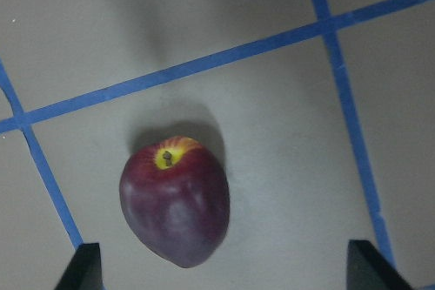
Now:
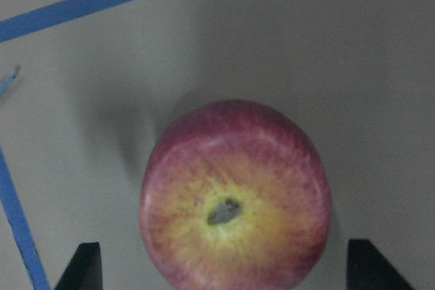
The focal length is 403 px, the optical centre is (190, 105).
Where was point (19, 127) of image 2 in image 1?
out of view
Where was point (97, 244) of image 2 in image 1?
on the gripper
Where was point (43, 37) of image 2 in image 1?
out of view
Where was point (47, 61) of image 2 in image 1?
out of view
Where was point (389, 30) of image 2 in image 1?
out of view
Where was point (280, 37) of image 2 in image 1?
out of view
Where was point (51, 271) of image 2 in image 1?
out of view
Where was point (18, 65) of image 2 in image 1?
out of view
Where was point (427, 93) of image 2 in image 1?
out of view
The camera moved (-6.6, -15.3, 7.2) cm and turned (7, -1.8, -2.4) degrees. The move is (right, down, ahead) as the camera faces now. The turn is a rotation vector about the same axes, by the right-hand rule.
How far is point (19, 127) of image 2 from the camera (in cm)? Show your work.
Match in image 1: out of view, so can't triangulate
Depth by eye ≈ 20.4 cm
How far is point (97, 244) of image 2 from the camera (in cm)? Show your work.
Match in image 1: it moves with the camera, so can't triangulate
Depth by eye ≈ 14.3 cm
